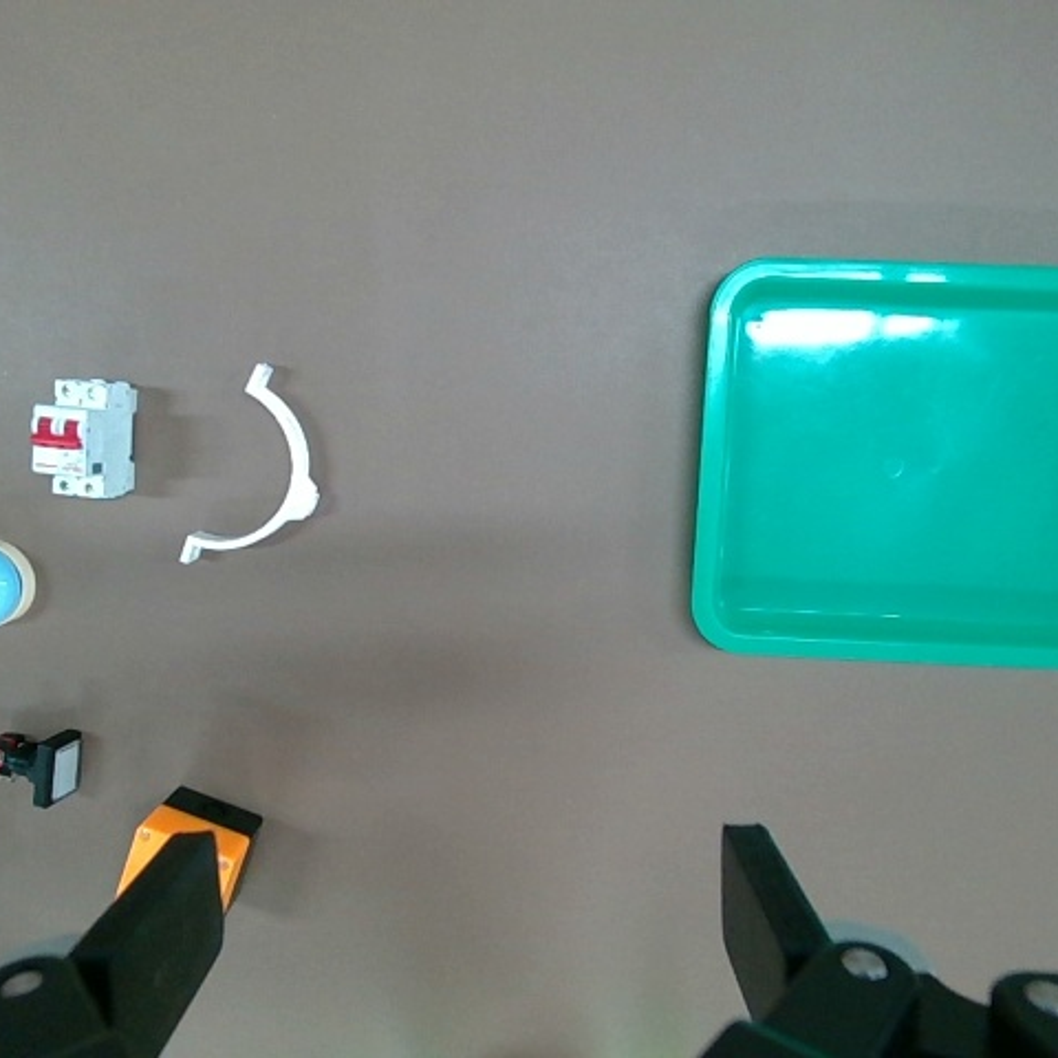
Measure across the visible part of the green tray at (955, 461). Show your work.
Actual span: about 26.4 cm
Edges: (951, 663), (968, 264)
Span in the image = sqrt((968 - 951)^2 + (663 - 264)^2) = 399 px
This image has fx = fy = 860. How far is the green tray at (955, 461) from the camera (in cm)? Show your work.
Distance from the camera = focal length * actual span / span in the image = 860 * 26.4 / 399 = 56.9 cm
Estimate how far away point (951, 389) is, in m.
0.579
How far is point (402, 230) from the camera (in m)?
0.583
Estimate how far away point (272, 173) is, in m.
0.581
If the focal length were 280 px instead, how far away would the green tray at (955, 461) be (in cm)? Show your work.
Distance from the camera = focal length * actual span / span in the image = 280 * 26.4 / 399 = 18.5 cm
